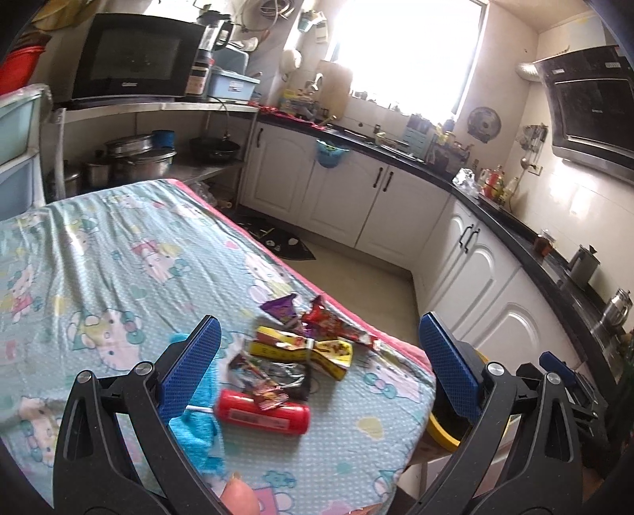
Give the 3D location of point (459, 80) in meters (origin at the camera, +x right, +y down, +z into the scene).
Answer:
(1.165, -1.405, 1.369)

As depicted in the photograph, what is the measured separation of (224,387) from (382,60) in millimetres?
2175

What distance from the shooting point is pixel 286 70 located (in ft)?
4.72

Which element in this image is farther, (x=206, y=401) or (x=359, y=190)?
(x=359, y=190)

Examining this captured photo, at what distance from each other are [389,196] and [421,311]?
0.68m

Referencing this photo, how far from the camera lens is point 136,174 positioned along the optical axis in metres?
0.68

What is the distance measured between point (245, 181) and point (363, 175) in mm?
765

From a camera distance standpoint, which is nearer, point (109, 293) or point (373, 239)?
point (109, 293)

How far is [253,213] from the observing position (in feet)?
5.36

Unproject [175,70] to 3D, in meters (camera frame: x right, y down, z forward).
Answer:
(-0.426, -0.549, 0.490)

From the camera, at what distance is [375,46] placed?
140.8 centimetres

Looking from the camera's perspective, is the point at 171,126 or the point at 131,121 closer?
the point at 131,121

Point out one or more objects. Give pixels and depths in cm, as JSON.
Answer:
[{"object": "torn yellow packet", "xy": [313, 351], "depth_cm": 27.0}, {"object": "red cylindrical tube", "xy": [260, 415], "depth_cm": 18.7}, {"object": "cartoon-cat tablecloth", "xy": [119, 254], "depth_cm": 30.2}, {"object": "crumpled foil wrapper", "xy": [266, 376], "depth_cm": 22.4}, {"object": "red wrapper", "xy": [337, 323], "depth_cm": 32.1}, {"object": "blue fluffy cloth", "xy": [198, 420], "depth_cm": 16.3}]

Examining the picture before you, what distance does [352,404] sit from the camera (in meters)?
0.25

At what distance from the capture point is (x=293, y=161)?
4.575ft

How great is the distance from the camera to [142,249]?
0.33m

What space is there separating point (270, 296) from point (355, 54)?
6.701 feet

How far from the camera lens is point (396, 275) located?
1.60 meters
